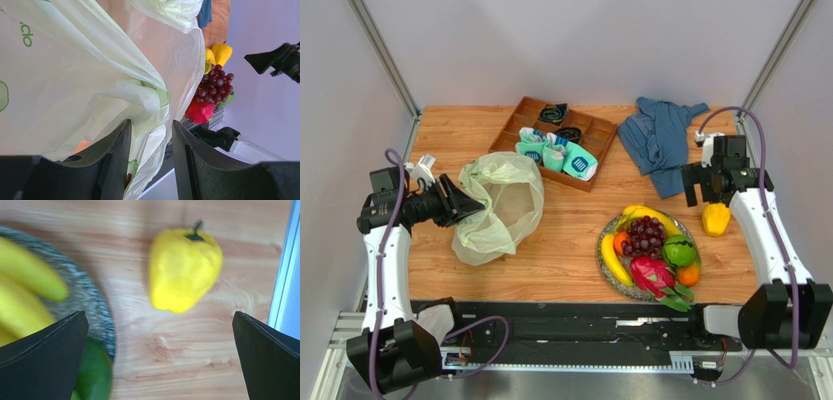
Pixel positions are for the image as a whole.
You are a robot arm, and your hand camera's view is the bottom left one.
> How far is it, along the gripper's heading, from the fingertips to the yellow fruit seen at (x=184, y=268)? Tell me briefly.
Approx. 8.7 centimetres.
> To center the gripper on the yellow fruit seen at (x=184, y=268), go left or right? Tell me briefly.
Right, no doubt.
